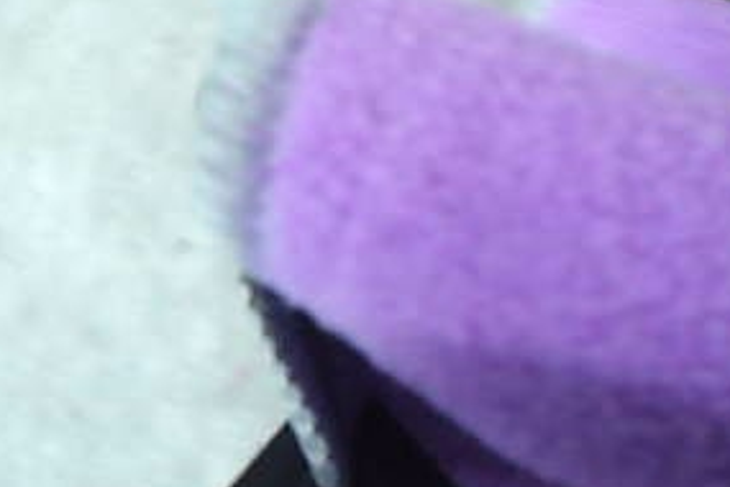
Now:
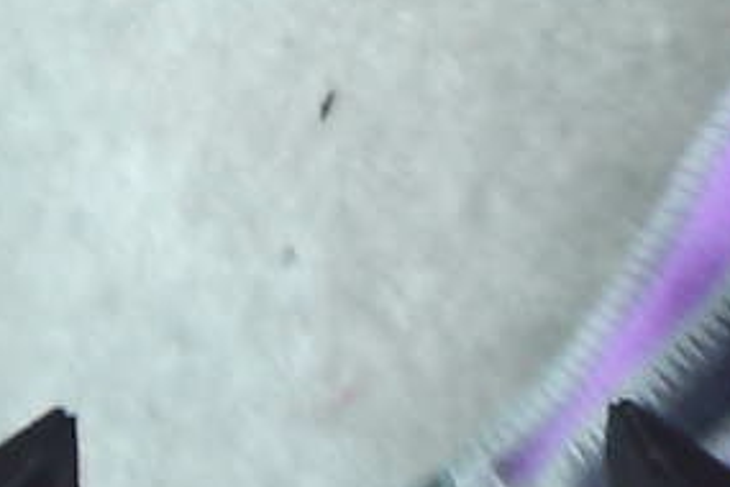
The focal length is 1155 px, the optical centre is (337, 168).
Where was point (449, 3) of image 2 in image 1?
out of view
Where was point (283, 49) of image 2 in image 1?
[163, 47]
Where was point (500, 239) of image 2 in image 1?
hidden
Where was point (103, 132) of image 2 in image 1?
[15, 148]
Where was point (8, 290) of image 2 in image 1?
out of view
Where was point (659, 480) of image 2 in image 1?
on the gripper
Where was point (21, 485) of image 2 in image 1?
on the gripper
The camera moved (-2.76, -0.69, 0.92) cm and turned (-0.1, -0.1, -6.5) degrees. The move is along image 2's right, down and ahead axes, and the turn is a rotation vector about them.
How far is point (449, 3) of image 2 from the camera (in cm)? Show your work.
Same point in image 1: out of view, so can't triangulate
Estimated depth ≈ 25.6 cm
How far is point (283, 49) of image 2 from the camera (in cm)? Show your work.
Same point in image 1: (163, 47)
Lens distortion: small
Corrected for the turn = (163, 47) rotated by (0.1, 0.1, 6.5) degrees = (180, 26)
Disparity in x = 180 - 283 = -103 px
Pixels from centre = 180 - 337 = -157 px
Depth = (focal length · move right - pixels from centre · move ahead) / disparity = (1155 · (-2.76) - (-157) · 0.92) / (-103) = (-3187.8 - (-144.44)) / (-103) = -3043.36 / (-103) = 29.5 cm
